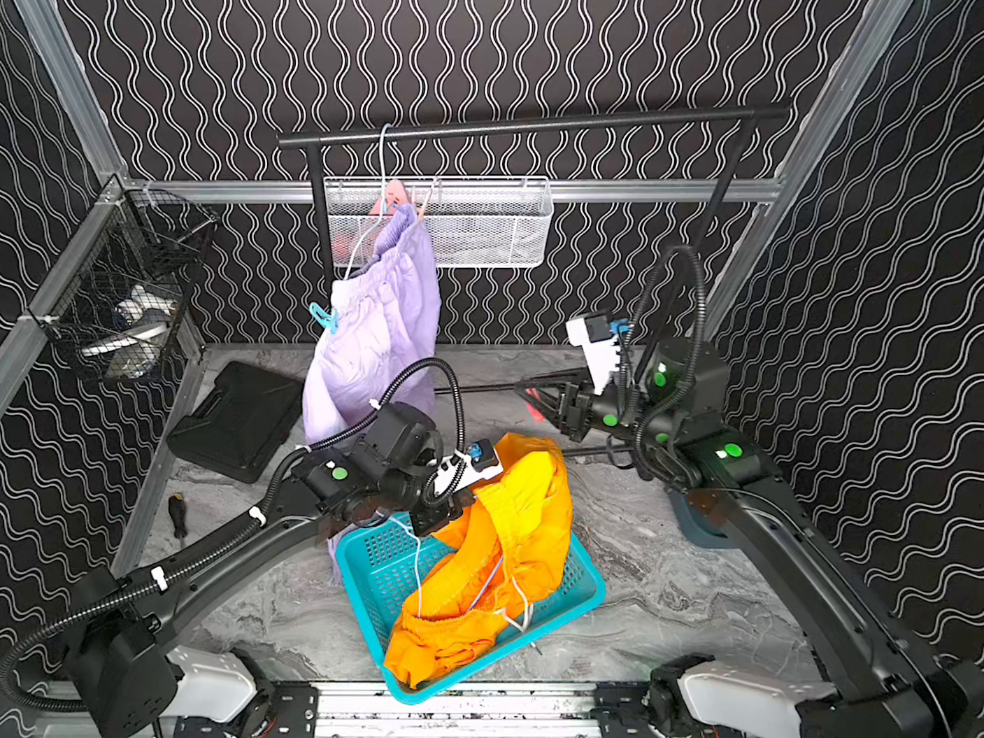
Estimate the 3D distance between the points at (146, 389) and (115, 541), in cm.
30.0
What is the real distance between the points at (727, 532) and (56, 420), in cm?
90.3
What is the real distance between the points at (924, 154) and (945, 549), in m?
0.510
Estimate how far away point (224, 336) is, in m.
1.255
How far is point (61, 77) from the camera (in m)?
0.791
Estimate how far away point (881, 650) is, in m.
0.404
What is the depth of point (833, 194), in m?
0.848
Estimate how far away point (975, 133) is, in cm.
61.9
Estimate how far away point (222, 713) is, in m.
0.614
